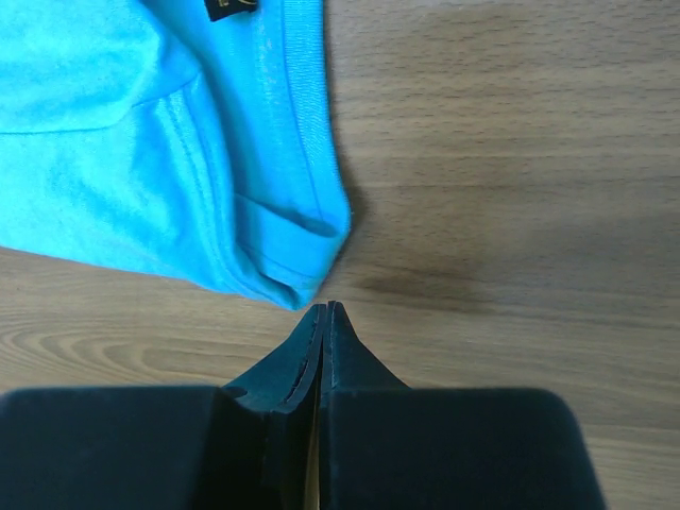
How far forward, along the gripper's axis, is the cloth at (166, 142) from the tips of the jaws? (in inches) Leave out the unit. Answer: 1.9
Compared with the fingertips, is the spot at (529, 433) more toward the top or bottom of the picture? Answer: bottom
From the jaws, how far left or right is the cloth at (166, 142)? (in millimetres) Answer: 58 left
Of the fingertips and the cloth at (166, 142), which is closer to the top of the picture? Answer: the cloth at (166, 142)
